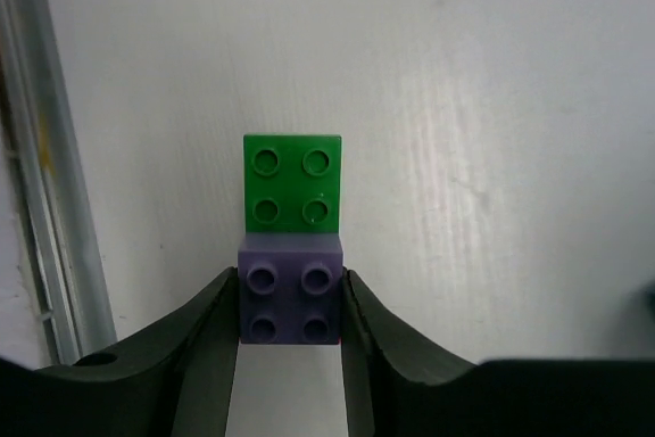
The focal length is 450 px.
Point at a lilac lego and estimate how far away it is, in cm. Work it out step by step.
Location: (291, 271)
Edge pixels: (290, 233), (290, 343)
Size in pixels = 343 − 233 = 110 px
Actual size ≈ 3.4 cm
Depth = focal length × actual size ÷ size in pixels = 450 × 3.4 ÷ 110 = 13.9 cm
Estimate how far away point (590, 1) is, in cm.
21.2
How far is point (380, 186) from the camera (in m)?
0.228
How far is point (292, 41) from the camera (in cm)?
22.5
